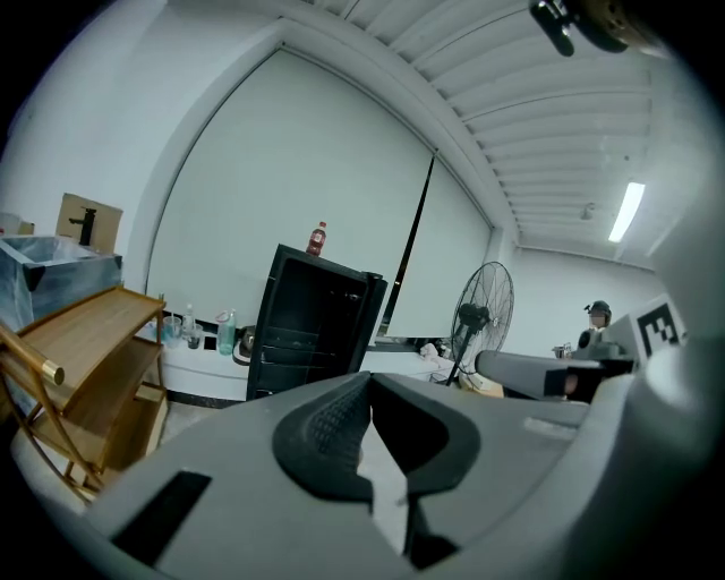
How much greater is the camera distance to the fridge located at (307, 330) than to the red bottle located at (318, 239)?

208 mm

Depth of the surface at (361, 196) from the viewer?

1183 mm

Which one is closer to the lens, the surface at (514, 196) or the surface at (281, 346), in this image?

the surface at (281, 346)

